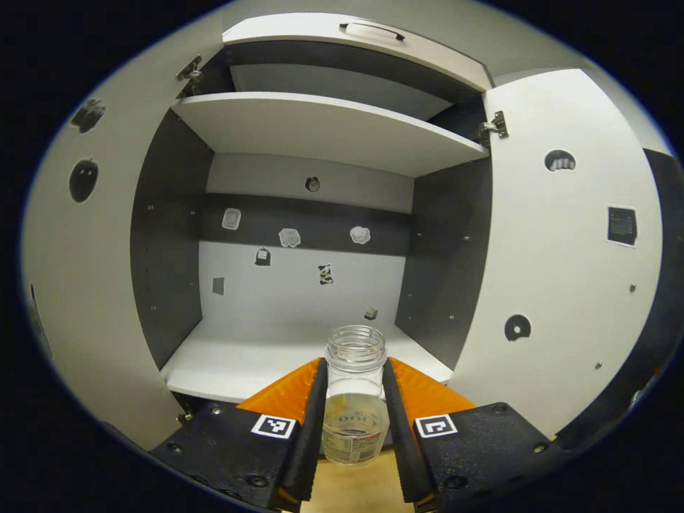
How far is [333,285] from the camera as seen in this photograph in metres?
0.51

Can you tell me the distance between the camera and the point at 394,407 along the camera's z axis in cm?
8.2

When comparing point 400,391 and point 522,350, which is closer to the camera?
point 400,391

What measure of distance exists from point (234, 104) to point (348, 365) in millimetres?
351

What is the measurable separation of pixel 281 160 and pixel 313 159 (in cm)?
7.0

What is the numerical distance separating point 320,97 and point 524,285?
371 mm

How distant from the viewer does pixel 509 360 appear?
0.21m

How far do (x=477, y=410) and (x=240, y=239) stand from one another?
48.3 cm

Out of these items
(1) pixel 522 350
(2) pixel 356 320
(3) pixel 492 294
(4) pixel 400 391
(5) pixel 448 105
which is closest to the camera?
(4) pixel 400 391

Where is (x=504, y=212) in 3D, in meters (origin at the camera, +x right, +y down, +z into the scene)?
(0.224, -0.071, 0.252)

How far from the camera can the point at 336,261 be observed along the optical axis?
0.51 m

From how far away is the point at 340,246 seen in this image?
1.653ft

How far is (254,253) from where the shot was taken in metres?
0.46

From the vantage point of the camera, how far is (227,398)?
22.3 centimetres

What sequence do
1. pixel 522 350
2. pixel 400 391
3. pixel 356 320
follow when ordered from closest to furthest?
pixel 400 391
pixel 522 350
pixel 356 320

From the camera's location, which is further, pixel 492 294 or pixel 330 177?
pixel 330 177

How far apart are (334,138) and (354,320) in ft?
1.49

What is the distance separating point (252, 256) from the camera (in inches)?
18.02

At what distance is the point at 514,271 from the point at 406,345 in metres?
0.30

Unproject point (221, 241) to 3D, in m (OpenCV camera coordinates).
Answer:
(-0.256, -0.036, 0.435)

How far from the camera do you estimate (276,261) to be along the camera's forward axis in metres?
0.47

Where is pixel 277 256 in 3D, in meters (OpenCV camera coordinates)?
(-0.138, 0.001, 0.472)
